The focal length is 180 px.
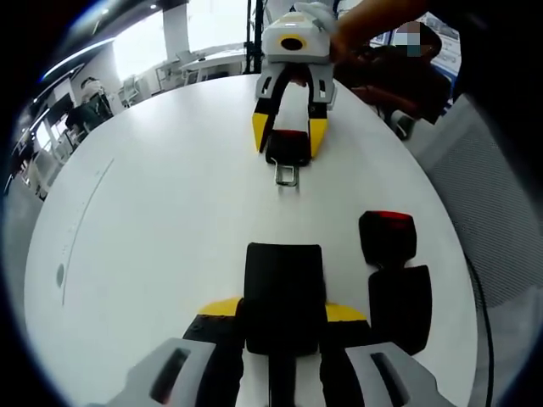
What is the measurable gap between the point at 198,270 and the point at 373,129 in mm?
347

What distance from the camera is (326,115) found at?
0.181 metres

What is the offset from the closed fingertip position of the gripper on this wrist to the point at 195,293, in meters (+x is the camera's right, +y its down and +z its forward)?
(-0.073, 0.006, 0.013)

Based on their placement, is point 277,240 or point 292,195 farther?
point 292,195

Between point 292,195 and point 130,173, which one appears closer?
point 292,195

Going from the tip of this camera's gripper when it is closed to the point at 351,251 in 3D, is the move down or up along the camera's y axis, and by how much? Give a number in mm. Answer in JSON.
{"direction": "up", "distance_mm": 27}

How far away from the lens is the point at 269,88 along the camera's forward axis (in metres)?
0.184

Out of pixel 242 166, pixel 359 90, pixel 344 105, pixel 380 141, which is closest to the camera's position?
pixel 242 166

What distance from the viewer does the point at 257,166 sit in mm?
206

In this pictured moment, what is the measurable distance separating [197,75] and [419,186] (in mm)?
2216

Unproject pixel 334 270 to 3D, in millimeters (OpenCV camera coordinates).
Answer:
(46, 46, 141)

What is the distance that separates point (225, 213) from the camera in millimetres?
171

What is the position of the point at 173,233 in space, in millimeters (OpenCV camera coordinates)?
(-106, 17, 157)

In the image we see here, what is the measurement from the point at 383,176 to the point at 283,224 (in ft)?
0.488

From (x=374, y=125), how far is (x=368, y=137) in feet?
0.204

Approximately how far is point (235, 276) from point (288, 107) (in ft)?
1.026

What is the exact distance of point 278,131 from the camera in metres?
0.199

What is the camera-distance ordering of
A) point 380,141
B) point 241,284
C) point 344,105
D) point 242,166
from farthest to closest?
point 344,105 → point 380,141 → point 242,166 → point 241,284

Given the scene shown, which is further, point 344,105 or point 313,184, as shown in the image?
point 344,105

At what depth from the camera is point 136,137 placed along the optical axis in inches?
10.90

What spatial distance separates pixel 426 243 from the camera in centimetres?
15.2

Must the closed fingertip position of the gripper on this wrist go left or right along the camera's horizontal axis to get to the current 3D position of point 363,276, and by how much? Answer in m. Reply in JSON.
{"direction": "right", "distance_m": 0.069}

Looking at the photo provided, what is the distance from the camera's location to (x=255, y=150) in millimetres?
223

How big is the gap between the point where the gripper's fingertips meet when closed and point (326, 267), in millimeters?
48

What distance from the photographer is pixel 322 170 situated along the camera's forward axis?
20.4 centimetres

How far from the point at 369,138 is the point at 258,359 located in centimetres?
32.5

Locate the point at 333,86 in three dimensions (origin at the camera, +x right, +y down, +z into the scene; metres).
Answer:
(0.066, -0.158, 0.170)
